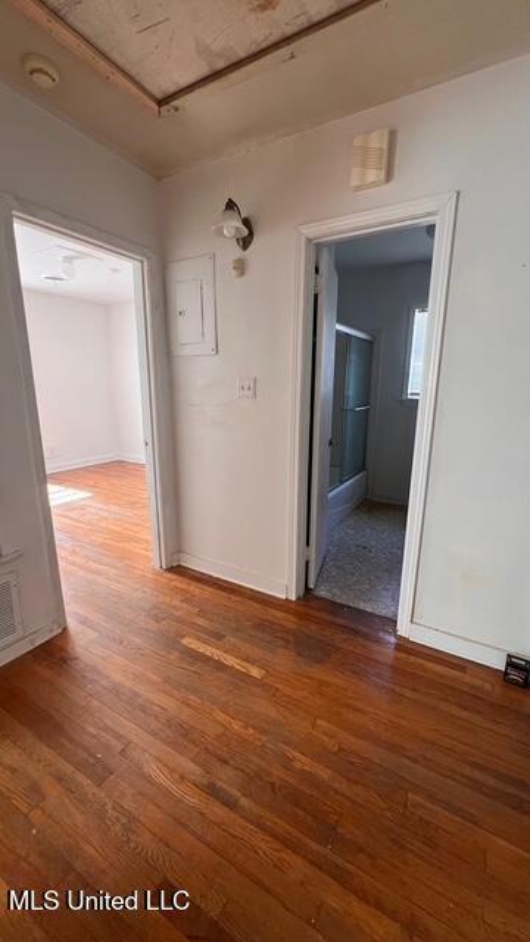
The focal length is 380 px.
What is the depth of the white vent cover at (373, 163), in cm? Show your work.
Edges: (372, 130), (369, 188)
True size ≈ 25.2 cm
Size in pixels = √((372 - 369)² + (188 - 130)²) = 58 px
Depth = focal length · true size / size in pixels = 380 · 25.2 / 58 = 165.1 cm
